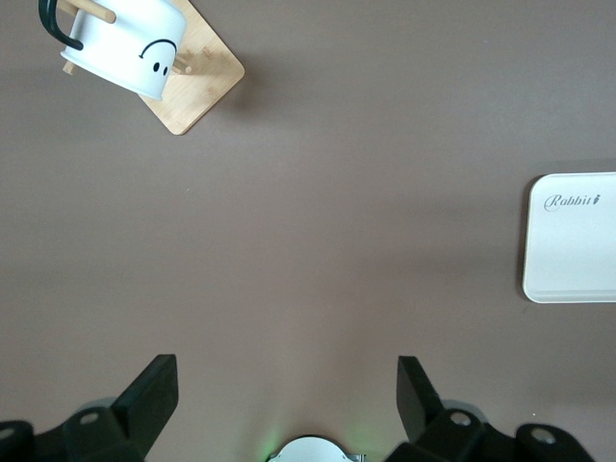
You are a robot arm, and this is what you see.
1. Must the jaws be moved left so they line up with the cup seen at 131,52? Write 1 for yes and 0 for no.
1
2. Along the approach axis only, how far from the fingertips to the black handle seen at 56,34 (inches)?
6.5 in.
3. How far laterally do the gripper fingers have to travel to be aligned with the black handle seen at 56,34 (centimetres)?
Left by 20.4 cm.
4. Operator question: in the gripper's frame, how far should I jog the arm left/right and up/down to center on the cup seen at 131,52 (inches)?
Left by 6.1 in, up by 8.4 in.
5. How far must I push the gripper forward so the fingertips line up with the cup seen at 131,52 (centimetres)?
19.2 cm.
